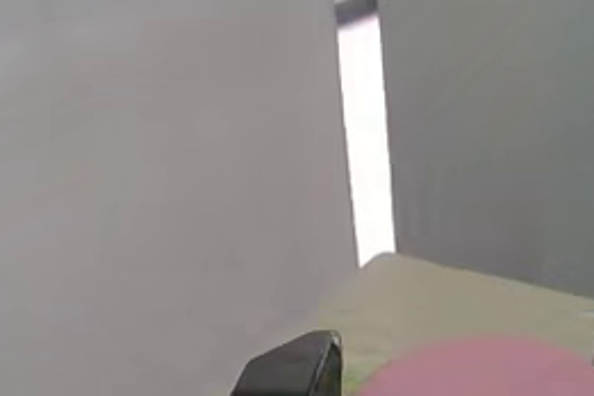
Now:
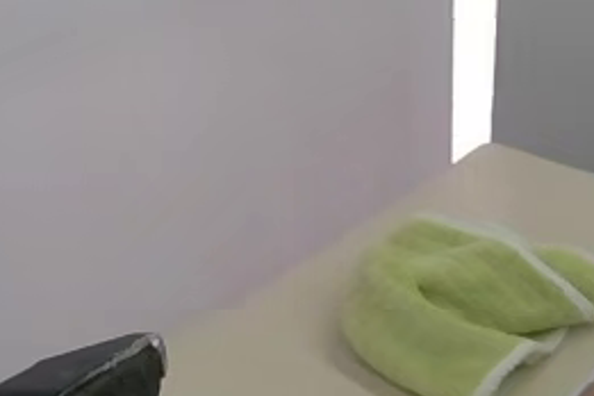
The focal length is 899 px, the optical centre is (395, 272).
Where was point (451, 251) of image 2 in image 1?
hidden
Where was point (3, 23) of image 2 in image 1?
out of view
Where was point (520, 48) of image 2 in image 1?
[414, 148]
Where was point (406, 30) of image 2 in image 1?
[289, 139]
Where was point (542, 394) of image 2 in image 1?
out of view
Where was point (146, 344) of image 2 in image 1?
on the gripper
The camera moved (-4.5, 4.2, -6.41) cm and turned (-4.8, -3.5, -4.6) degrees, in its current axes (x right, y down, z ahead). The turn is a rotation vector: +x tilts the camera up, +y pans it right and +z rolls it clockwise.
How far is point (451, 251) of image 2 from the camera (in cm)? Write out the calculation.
Match in image 1: hidden, so can't triangulate
Depth ~ 60.5 cm
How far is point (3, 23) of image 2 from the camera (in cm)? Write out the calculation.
Match in image 1: out of view, so can't triangulate
Depth ~ 59.4 cm
